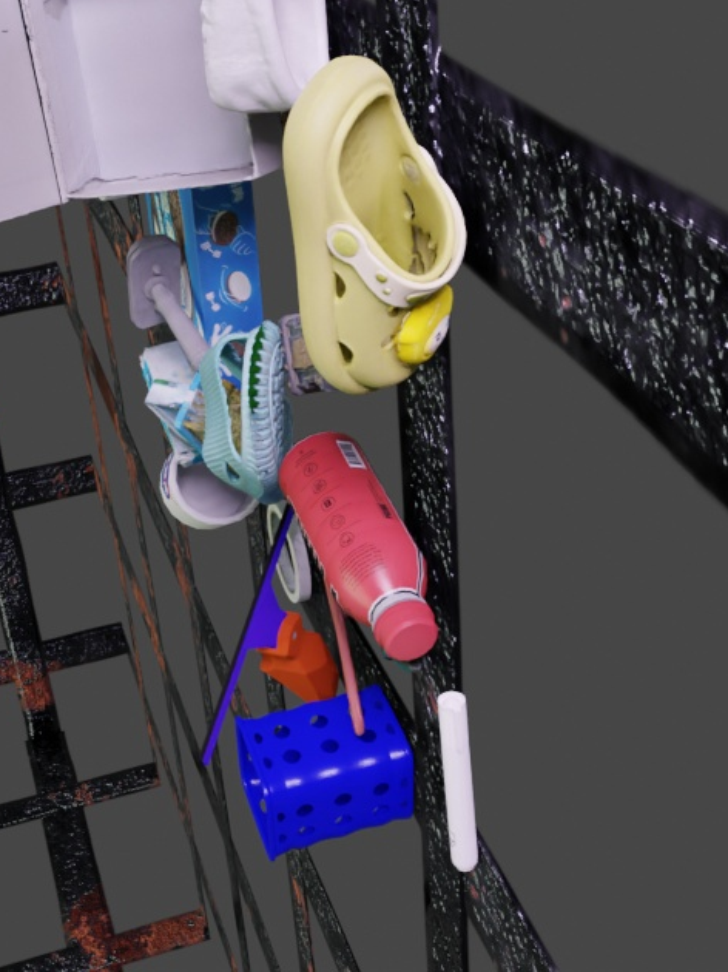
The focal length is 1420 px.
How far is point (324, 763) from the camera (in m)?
1.018
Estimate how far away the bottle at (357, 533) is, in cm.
91.0
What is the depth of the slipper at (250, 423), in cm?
105.7
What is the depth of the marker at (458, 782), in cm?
89.4
